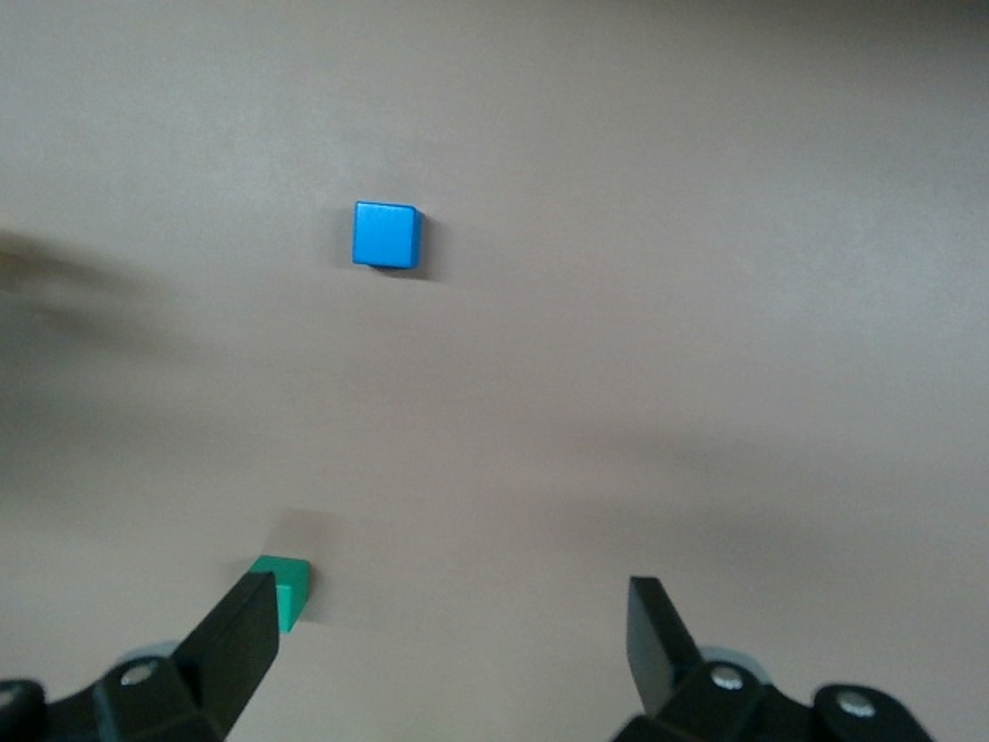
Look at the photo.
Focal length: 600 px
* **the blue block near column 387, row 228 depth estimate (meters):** 0.486
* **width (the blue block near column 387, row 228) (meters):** 0.052
